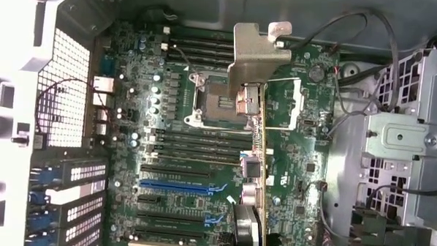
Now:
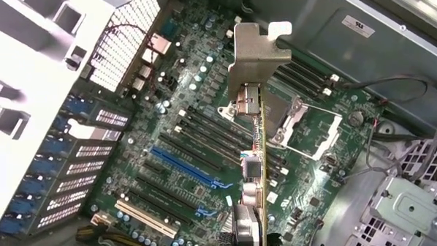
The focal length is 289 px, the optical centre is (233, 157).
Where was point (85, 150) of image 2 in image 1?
[75, 211]
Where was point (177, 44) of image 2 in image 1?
[121, 76]
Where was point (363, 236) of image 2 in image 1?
[370, 180]
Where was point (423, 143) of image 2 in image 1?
[389, 69]
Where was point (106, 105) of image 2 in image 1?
[76, 163]
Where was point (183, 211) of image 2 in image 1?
[193, 228]
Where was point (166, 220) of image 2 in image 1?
[180, 243]
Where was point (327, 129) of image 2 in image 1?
[292, 95]
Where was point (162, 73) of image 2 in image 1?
[119, 110]
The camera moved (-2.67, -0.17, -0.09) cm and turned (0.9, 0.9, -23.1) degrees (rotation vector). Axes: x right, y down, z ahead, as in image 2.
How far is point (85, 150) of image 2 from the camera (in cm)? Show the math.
Same point in image 1: (75, 211)
Lens distortion: small
Corrected for the turn = (75, 211) rotated by (-0.9, -0.9, 23.1) degrees = (59, 148)
Disparity in x = 59 - 85 = -26 px
Pixels from centre = 59 - 233 = -174 px
Depth = (focal length * move right - pixels from centre * move ahead) / disparity = (289 * (-2.67) - (-174) * (-0.09)) / (-26) = (-771.63 - 15.66) / (-26) = -787.29 / (-26) = 30.3 cm
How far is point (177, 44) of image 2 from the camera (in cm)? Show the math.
Same point in image 1: (121, 76)
Lens distortion: small
Corrected for the turn = (121, 76) rotated by (-0.9, -0.9, 23.1) degrees = (156, 42)
Disparity in x = 156 - 177 = -21 px
Pixels from centre = 156 - 233 = -77 px
Depth = (focal length * move right - pixels from centre * move ahead) / disparity = (289 * (-2.67) - (-77) * (-0.09)) / (-21) = (-771.63 - 6.93) / (-21) = -778.56 / (-21) = 37.1 cm
